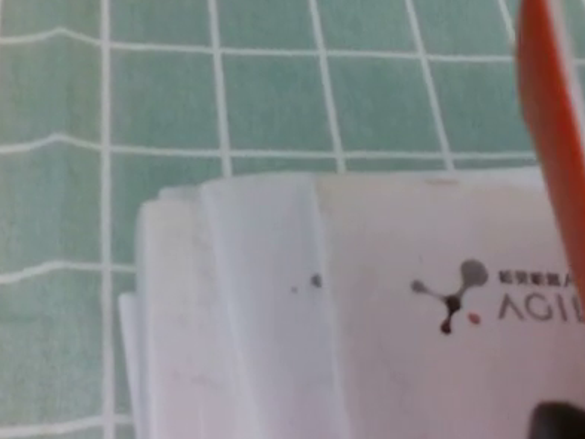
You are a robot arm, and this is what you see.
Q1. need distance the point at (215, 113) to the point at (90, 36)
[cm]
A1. 5.6 cm.

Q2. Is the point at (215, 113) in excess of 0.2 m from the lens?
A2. Yep.

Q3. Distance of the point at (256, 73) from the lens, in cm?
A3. 32.9 cm.

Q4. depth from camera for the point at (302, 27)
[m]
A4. 0.348 m.

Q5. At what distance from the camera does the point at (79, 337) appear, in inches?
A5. 10.2 in.

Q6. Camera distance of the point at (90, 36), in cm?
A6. 32.6 cm.

